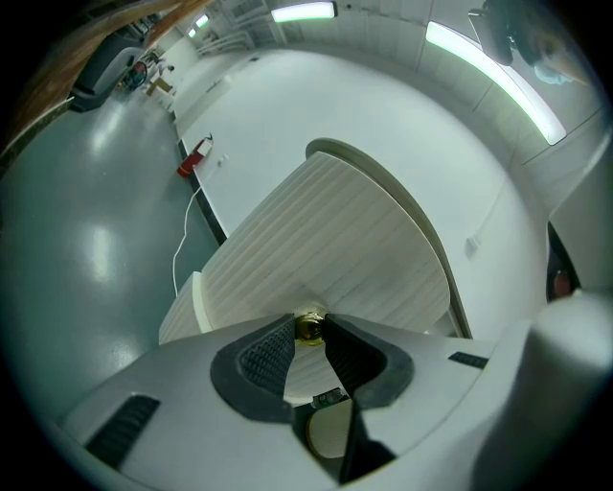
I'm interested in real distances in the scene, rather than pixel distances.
The estimated distance from point [411, 171] to point [179, 222] is 1.490 metres.
In camera coordinates, point [234, 143] has a depth of 1.010 metres.
The vector from point [187, 185] to point [378, 158] has a length of 1.559 metres.
Between point [217, 134] and point [411, 171], the more distant from the lens is point [217, 134].
Between point [378, 158] and point [187, 185], the one closer to the camera is point [378, 158].
